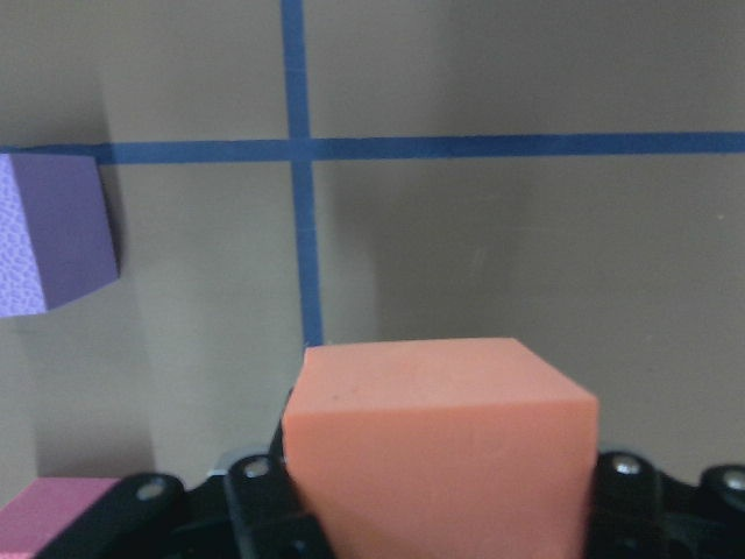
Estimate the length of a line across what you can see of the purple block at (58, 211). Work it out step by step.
True span: about 6.1 cm
Endpoints: (58, 156), (58, 305)
Apparent span = 305 - 156 = 149 px
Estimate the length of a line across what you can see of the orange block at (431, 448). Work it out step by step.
True span: about 6.1 cm
Endpoints: (285, 448), (596, 448)
Apparent span = 596 - 285 = 311 px
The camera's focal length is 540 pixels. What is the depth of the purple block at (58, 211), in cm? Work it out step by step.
Distance = focal length * true span / apparent span = 540 * 6.1 / 149 = 22.1 cm
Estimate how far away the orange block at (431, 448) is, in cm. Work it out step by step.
Distance = focal length * true span / apparent span = 540 * 6.1 / 311 = 10.6 cm
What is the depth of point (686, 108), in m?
0.249
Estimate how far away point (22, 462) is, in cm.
28.7
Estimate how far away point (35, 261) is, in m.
0.198
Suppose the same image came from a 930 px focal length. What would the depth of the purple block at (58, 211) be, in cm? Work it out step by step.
Distance = focal length * true span / apparent span = 930 * 6.1 / 149 = 38.1 cm
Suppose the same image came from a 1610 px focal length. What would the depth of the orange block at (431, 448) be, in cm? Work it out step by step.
Distance = focal length * true span / apparent span = 1610 * 6.1 / 311 = 31.6 cm
